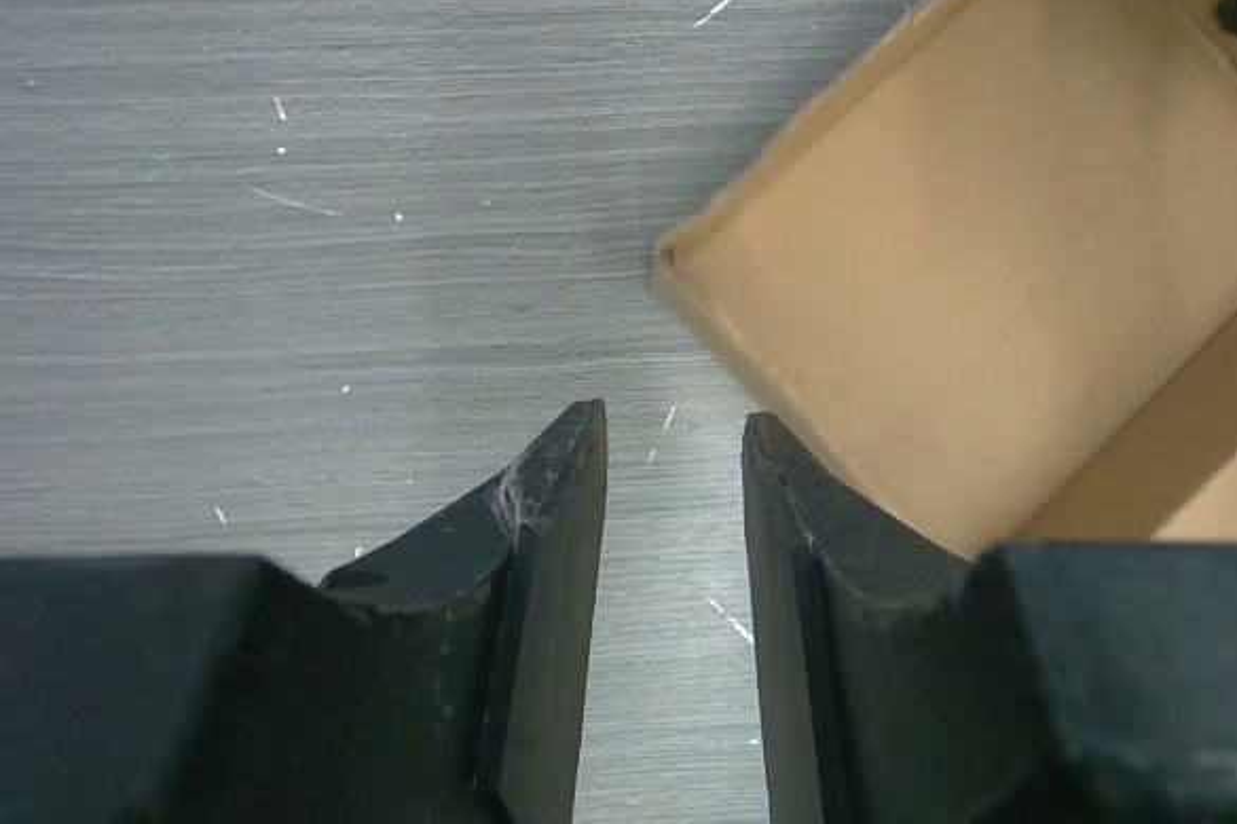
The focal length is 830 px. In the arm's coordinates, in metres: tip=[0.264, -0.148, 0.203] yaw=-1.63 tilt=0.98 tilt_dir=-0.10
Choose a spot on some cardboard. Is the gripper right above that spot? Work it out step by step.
Cardboard: at (1030, 275)
Going straight down, the gripper lands at: (636, 407)
Gap right in the image ≈ 0.164 m
Gap up in the image ≈ 0.057 m
Image right, in the arm's axes = (cos(yaw), sin(yaw)) = (cos(-1.63), sin(-1.63)) = (-0.059, -0.998)
Image up, in the arm's axes = (-sin(yaw), cos(yaw)) = (0.998, -0.059)
Move = gap right × image right + gap up × image up = 0.164 × (-0.059, -0.998) + 0.057 × (0.998, -0.059) = (0.047, -0.167) m
Target = tip + move = (0.264, -0.148) + (0.047, -0.167) = (0.311, -0.315) m
Length of the move = √(0.047² + (-0.167)²) = 0.173 m
Lined up (within 0.02 m)? 0.173 ≥ 0.02, so no
